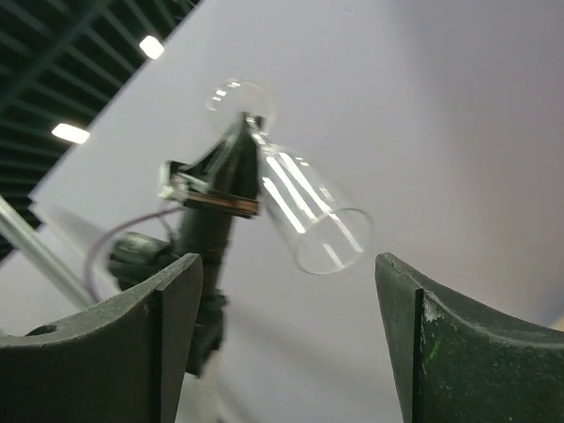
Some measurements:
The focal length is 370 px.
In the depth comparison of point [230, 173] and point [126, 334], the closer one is point [126, 334].
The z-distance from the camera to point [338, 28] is 71.1 cm.
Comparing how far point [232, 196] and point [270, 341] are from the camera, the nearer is point [232, 196].
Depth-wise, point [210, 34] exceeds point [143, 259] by 33.8 cm.
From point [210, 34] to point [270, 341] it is 62.5 cm.
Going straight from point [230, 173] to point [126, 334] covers 27.7 cm.
